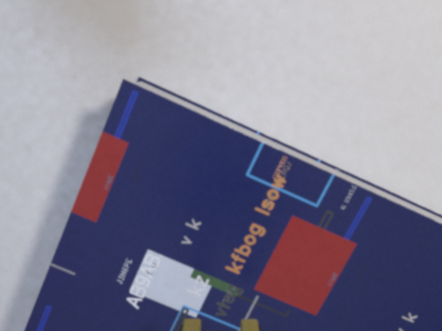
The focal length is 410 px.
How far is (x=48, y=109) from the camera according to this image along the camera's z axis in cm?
19.6

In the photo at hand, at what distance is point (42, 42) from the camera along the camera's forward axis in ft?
0.617

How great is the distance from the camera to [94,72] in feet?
0.626

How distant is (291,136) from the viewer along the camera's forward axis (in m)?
0.195

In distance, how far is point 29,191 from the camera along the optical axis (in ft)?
0.676

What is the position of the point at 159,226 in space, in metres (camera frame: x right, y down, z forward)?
(-0.027, 0.027, 0.177)

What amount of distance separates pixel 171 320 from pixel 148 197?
0.197 ft

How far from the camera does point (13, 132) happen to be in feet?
0.653

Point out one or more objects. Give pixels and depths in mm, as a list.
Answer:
- book (261, 257): 179 mm

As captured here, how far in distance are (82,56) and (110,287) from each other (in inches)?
4.21

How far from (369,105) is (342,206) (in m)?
0.053

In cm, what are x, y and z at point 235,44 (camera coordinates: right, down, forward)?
(0.6, -5.6, 18.6)

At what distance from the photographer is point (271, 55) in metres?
0.186

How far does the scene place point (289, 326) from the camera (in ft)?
0.615
